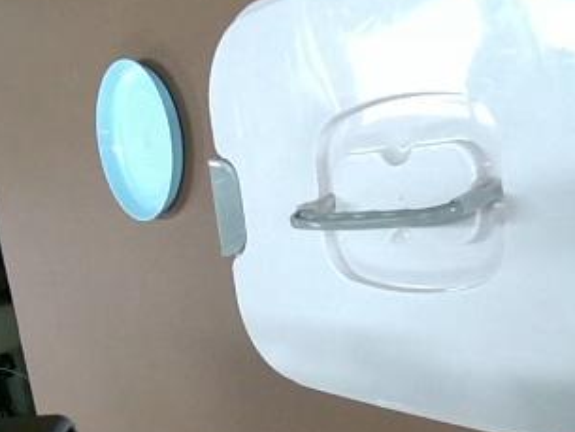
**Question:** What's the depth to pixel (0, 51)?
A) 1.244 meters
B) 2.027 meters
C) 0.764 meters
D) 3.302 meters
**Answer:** A)

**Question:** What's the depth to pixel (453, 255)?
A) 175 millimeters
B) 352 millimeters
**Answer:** B)

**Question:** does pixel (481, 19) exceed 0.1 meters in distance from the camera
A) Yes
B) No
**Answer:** A)

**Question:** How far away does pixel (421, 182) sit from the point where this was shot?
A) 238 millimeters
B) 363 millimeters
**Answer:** B)

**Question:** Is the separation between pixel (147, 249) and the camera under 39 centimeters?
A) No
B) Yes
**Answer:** A)

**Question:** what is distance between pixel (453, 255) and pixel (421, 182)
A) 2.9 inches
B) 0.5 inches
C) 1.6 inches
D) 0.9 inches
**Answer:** C)

